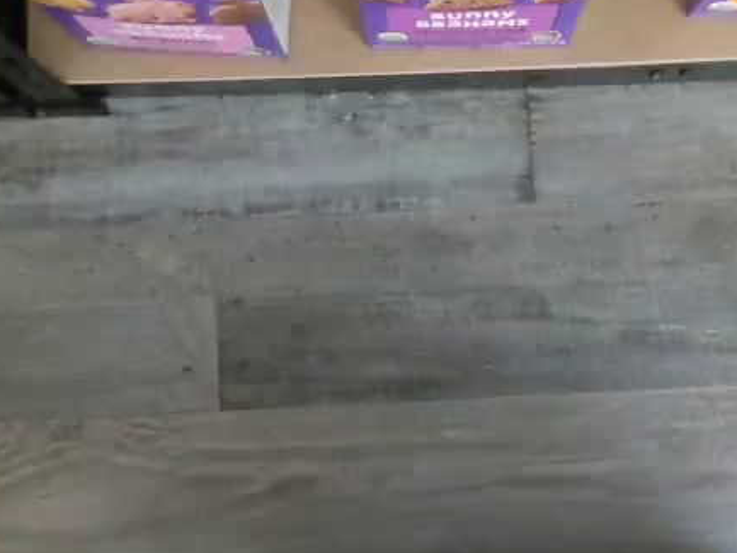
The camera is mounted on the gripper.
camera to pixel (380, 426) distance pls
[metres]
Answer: Around 0.748 m.
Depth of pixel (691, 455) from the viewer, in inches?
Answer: Around 28.8 in.
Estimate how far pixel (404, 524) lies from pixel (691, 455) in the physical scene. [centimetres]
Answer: Around 21.2 cm.
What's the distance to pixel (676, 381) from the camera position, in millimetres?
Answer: Around 737 mm.
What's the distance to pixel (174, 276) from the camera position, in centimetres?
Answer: Around 77.2 cm.
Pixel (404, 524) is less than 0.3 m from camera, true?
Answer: No.
